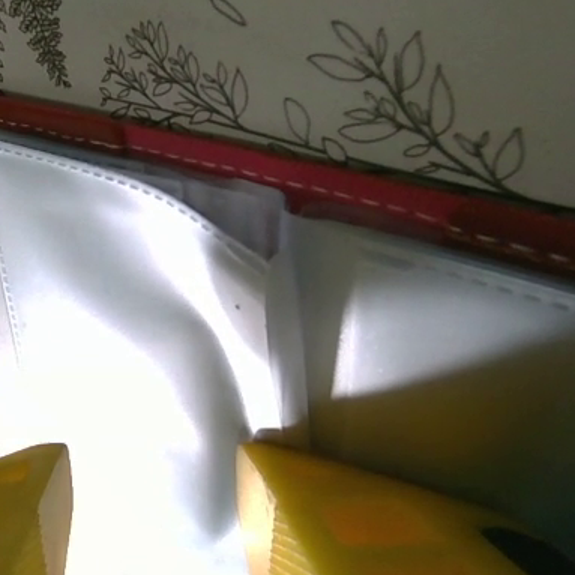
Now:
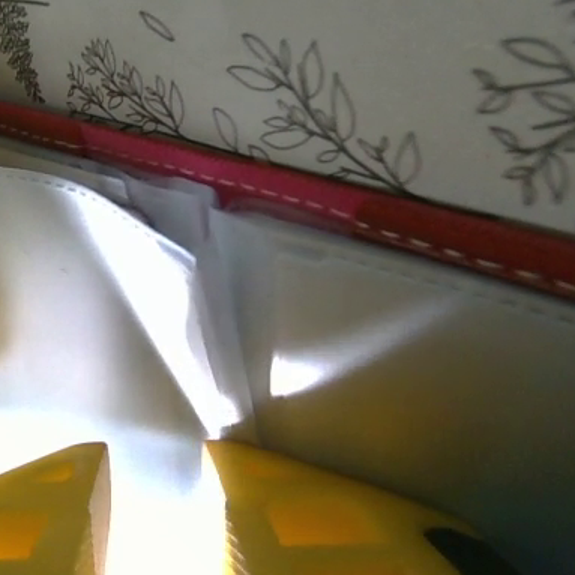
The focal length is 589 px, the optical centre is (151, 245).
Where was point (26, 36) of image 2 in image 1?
[56, 15]
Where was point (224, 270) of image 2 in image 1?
[286, 268]
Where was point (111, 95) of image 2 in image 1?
[158, 81]
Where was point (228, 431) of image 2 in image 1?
[270, 433]
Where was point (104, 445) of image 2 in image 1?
moved
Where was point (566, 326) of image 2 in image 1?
out of view
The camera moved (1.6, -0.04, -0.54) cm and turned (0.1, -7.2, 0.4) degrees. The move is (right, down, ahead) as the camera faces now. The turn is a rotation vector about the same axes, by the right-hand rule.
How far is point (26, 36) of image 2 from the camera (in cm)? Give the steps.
Match in image 1: (56, 15)
Lens distortion: small
With the camera's turn undone = (56, 15) rotated by (-0.1, 7.2, -0.4) degrees = (129, 19)
Disparity in x = 129 - 26 = 103 px
Pixels from centre = 129 - 151 = -22 px
Depth = (focal length * move right - pixels from centre * move ahead) / disparity = (589 * 1.6 - (-22) * (-0.54)) / 103 = (942.4 - 11.88) / 103 = 930.52 / 103 = 9.0 cm
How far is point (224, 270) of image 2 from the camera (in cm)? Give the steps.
Match in image 1: (286, 268)
Lens distortion: small
With the camera's turn undone = (286, 268) rotated by (-0.1, 7.2, -0.4) degrees = (367, 269)
Disparity in x = 367 - 224 = 143 px
Pixels from centre = 367 - 151 = 216 px
Depth = (focal length * move right - pixels from centre * move ahead) / disparity = (589 * 1.6 - 216 * (-0.54)) / 143 = (942.4 - (-116.64)) / 143 = 1059.04 / 143 = 7.4 cm
